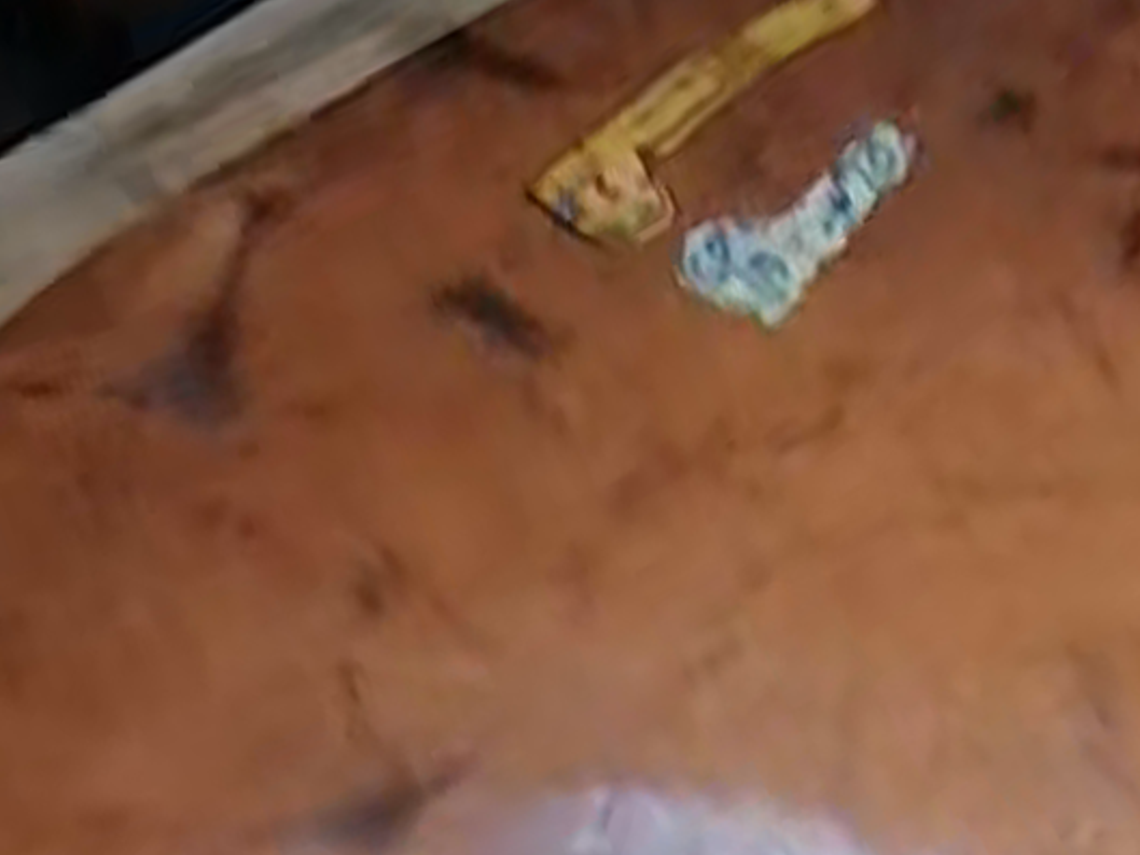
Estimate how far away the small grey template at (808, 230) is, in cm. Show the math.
Edge pixels: (884, 120), (720, 309)
True span ≈ 10.4 cm
Span in the image = √((884 − 720)² + (309 − 120)²) = 250 px
Focal length ≈ 1720 px
Depth = focal length × true span ÷ span in the image = 1720 × 10.4 ÷ 250 = 71.6 cm
